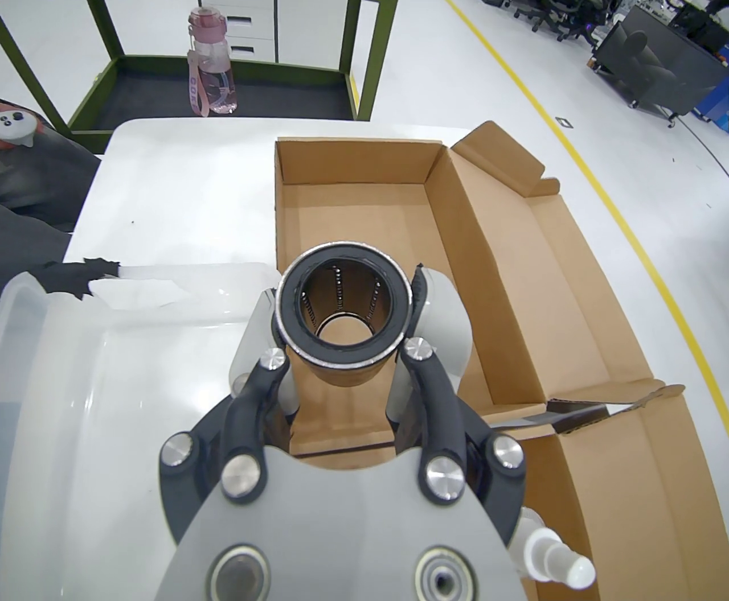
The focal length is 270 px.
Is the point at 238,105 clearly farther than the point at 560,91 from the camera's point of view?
No

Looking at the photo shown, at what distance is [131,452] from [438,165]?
456 mm

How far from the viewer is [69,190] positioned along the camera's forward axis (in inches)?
17.55

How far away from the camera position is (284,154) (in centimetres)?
32.8

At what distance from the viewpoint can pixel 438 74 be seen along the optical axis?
1781 millimetres

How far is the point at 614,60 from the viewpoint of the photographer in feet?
7.348

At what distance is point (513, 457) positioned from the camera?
0.218 ft

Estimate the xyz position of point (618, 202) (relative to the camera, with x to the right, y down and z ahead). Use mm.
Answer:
(1532, -501, 1478)

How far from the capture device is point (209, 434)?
2.98 inches

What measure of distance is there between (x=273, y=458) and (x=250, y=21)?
195.5cm

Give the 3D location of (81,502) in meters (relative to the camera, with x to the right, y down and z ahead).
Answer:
(-0.229, 0.178, 0.201)

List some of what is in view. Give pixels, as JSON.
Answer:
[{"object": "metal cylindrical bearing", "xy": [343, 308]}]

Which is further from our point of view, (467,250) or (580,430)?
(467,250)

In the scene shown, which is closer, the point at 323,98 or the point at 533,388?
the point at 533,388

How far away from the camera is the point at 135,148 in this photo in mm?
371

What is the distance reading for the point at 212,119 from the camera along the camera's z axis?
1.347ft

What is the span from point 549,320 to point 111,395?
434 millimetres

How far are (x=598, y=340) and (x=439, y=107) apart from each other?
5.562 feet
